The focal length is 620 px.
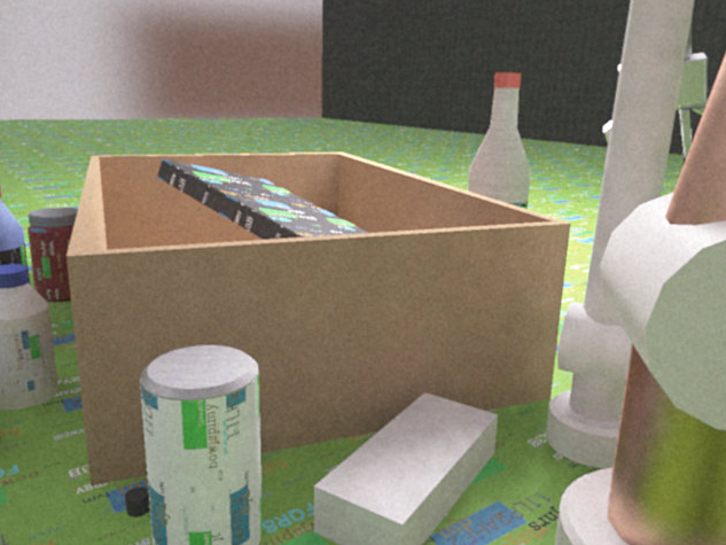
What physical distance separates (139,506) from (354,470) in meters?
0.145

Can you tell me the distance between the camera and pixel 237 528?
0.365m

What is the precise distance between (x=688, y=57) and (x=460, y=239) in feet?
1.184

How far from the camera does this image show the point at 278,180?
1038 mm

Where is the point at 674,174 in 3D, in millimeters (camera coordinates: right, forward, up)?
(1162, 2296, 363)

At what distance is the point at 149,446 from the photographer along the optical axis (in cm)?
35.1

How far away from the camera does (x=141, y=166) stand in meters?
0.954

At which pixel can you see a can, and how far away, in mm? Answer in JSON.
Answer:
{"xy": [203, 458], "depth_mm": 342}

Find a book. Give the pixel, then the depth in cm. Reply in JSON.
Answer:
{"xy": [254, 203], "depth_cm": 59.9}

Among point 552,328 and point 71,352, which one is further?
point 71,352

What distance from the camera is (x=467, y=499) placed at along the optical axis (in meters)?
0.443

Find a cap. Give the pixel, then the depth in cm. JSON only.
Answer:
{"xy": [138, 501], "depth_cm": 41.4}

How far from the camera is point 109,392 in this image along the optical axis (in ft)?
1.426

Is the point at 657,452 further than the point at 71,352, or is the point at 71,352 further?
the point at 71,352

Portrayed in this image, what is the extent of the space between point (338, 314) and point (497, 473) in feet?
0.558

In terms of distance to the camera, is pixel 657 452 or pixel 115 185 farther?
pixel 115 185

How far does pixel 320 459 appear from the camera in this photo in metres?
0.486

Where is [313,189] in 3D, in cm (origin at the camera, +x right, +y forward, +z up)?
(-8.5, 106.5, 14.2)

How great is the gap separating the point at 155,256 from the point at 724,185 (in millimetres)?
337

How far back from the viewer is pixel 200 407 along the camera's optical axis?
0.333 meters
